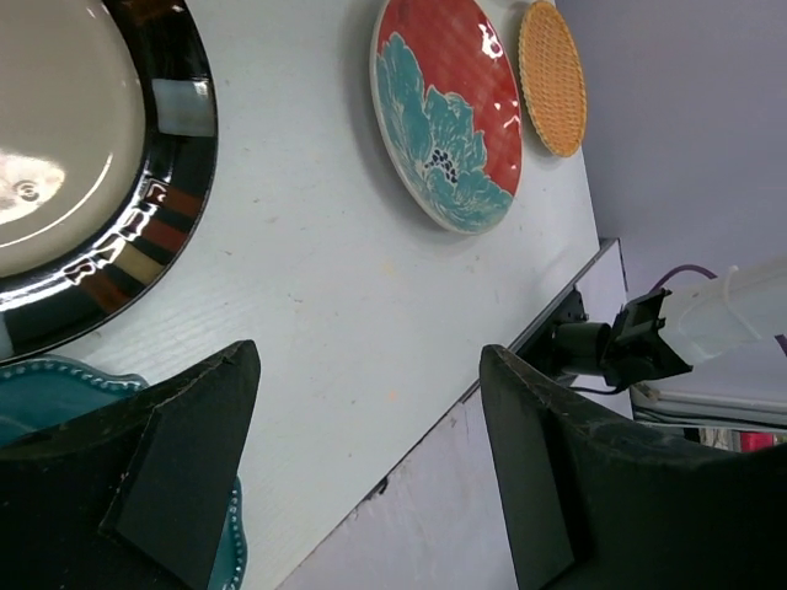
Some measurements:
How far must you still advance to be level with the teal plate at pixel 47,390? 1.2 cm.
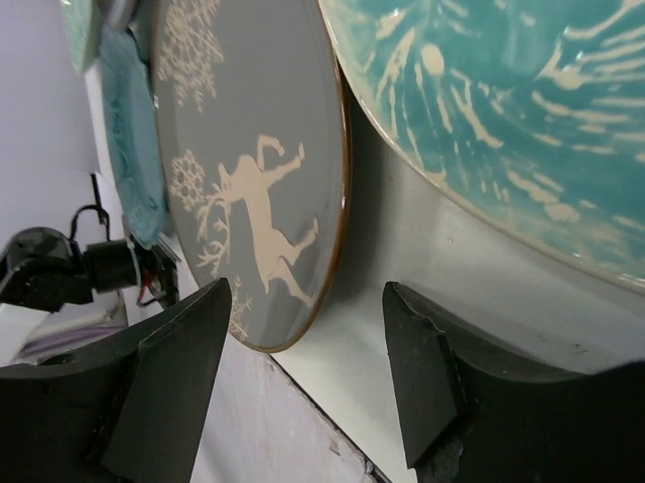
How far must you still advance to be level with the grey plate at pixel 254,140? 9.2 cm.
